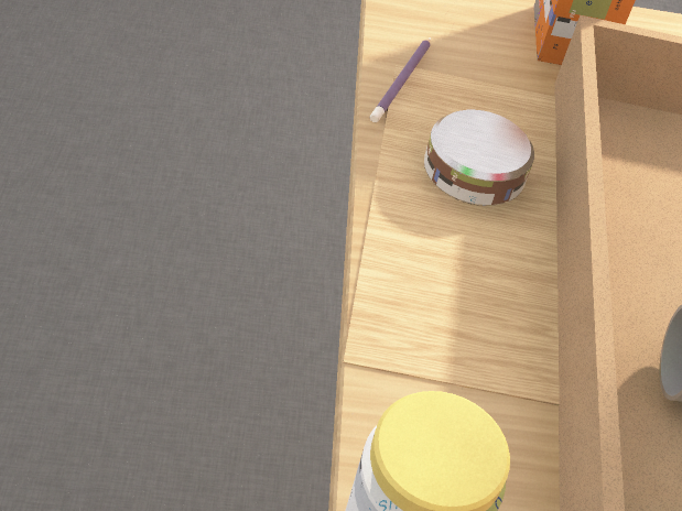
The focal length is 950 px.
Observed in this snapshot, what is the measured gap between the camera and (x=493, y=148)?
0.751 m

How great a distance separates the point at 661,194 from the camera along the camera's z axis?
0.795 metres

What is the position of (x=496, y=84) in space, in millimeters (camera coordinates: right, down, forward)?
(143, -158, 874)

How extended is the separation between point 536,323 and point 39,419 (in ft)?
3.208

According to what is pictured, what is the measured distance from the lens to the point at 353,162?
784 mm

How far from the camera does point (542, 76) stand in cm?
89.3

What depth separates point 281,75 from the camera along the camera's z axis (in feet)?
6.848

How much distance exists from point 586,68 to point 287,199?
109.2 cm

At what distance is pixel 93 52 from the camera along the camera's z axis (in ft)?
6.723

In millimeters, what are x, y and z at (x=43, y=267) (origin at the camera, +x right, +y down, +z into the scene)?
(-505, 20, 1632)

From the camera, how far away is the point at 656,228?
76.5 centimetres

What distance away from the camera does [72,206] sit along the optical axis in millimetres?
1736

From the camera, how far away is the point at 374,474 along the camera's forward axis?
45.5 centimetres

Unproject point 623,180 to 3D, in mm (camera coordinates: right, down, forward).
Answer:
(239, -64, 801)
